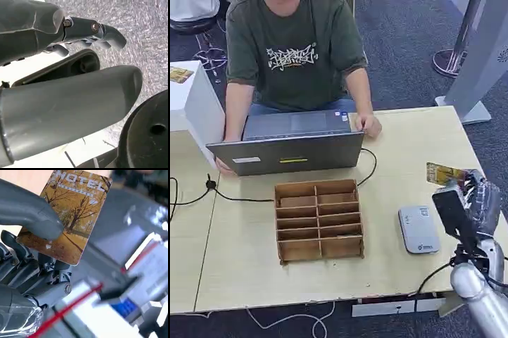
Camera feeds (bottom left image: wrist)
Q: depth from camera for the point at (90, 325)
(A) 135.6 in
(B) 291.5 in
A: (A)
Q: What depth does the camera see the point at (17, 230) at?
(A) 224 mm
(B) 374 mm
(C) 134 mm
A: (B)
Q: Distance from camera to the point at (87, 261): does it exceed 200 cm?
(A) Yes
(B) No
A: (B)
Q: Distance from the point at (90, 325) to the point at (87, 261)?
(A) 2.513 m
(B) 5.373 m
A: (A)
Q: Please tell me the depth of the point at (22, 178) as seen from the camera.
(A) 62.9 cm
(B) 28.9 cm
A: (B)
